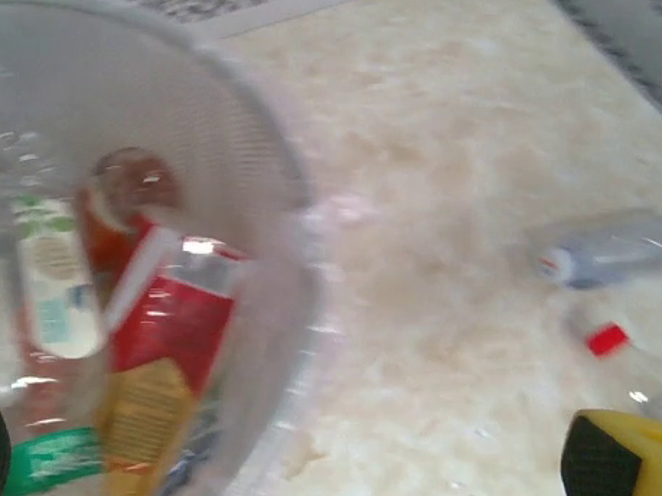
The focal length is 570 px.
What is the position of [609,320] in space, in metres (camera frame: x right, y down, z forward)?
(0.265, 0.069, 0.569)

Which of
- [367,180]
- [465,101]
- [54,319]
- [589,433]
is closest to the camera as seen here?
[589,433]

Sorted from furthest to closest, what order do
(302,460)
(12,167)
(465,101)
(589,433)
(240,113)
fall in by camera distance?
(465,101)
(302,460)
(12,167)
(240,113)
(589,433)

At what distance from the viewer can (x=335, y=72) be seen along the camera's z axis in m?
0.640

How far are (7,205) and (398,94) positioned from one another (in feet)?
1.587

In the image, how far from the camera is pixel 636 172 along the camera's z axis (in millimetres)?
664

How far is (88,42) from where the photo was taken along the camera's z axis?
0.263 m

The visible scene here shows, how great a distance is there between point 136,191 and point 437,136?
1.317 feet

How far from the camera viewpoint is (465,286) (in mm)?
552

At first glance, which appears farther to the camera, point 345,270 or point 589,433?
point 345,270

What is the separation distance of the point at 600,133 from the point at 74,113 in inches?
23.54

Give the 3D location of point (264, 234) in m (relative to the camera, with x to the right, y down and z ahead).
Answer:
(-0.028, -0.006, 0.239)

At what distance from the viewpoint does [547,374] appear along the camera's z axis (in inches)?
20.85

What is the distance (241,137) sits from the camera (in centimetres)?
24.8

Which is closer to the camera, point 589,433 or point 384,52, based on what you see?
point 589,433

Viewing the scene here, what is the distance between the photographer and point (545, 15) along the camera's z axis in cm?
75.9

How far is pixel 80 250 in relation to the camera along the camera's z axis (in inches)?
9.80

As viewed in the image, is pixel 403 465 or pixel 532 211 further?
pixel 532 211

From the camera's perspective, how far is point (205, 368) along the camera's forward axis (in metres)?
0.269

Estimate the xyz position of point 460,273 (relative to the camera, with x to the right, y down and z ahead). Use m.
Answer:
(0.123, 0.024, 0.558)

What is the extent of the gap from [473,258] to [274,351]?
15.66 inches

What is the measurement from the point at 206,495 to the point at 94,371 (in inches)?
3.34

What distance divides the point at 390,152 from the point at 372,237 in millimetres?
106
